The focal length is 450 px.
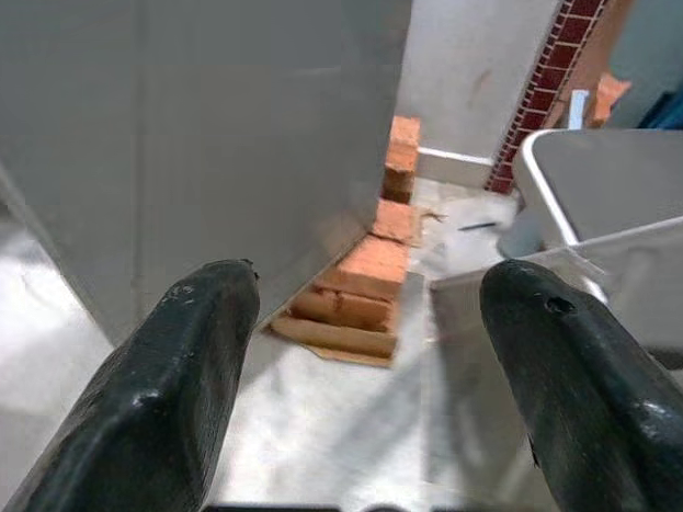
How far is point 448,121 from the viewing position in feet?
3.49

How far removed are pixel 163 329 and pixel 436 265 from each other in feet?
3.23

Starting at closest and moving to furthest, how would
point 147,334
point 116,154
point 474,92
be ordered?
1. point 147,334
2. point 116,154
3. point 474,92

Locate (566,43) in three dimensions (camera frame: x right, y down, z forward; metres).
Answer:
(0.443, -0.419, 0.873)

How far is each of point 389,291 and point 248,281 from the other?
692 mm

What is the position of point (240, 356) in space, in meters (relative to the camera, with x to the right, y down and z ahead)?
(-0.021, 0.021, 0.093)

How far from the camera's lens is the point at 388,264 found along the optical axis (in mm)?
779

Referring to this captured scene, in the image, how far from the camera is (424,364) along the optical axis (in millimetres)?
869

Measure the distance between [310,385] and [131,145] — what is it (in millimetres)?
606

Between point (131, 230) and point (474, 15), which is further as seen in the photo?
point (474, 15)

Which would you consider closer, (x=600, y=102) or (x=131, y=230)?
(x=131, y=230)

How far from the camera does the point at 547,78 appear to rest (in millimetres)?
930

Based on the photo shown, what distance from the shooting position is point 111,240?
0.36 meters

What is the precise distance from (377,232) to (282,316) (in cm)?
23.8

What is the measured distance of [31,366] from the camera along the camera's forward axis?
2.665 ft

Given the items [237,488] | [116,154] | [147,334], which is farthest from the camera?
[237,488]

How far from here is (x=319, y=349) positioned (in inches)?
34.34

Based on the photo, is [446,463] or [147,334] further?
[446,463]

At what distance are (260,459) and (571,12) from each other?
984 millimetres

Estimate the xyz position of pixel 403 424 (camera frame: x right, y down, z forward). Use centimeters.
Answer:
(11.1, 30.1, 79.4)

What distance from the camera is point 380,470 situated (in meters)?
0.74

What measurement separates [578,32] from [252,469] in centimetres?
99.6

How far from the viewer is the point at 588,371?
0.207ft
